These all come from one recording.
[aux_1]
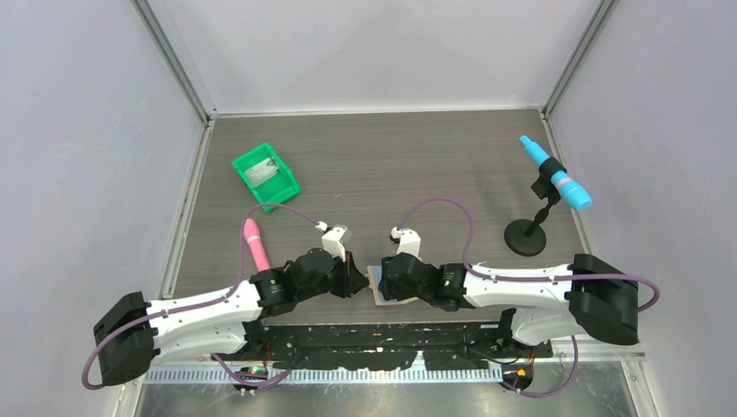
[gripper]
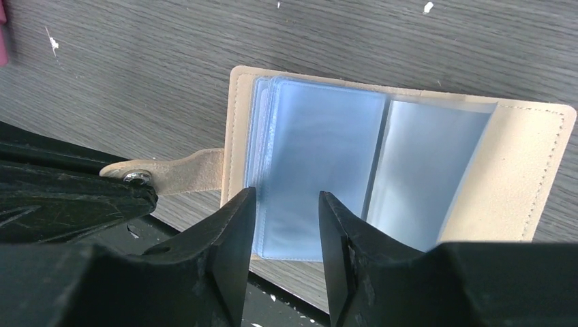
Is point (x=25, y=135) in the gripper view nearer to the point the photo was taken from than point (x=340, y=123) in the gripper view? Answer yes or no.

yes

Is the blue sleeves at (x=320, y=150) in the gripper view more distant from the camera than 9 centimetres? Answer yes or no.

yes

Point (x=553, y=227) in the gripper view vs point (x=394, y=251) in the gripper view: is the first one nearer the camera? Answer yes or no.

no

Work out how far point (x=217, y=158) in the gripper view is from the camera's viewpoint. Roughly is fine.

It's 15 centimetres away.

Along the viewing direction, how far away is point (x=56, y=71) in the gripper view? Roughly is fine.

Close to 24 centimetres.

